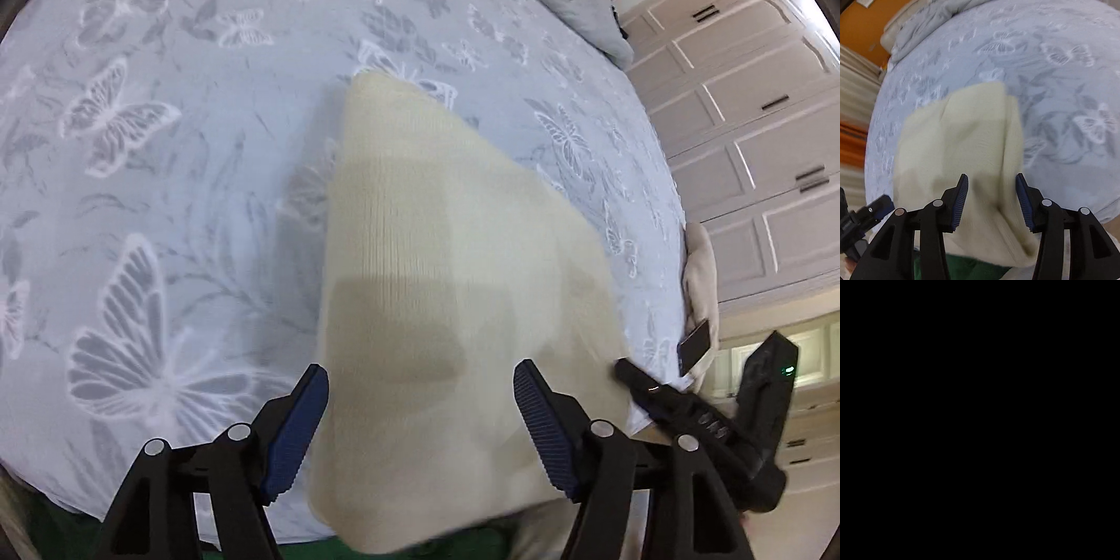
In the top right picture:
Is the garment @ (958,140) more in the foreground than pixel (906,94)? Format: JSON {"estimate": true}
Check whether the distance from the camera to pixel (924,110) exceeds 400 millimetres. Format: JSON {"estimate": false}
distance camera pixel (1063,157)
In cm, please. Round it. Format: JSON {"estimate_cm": 16}
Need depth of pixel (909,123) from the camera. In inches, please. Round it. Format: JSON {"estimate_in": 10}
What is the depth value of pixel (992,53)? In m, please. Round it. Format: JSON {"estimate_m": 0.28}
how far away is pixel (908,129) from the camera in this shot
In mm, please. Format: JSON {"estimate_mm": 250}
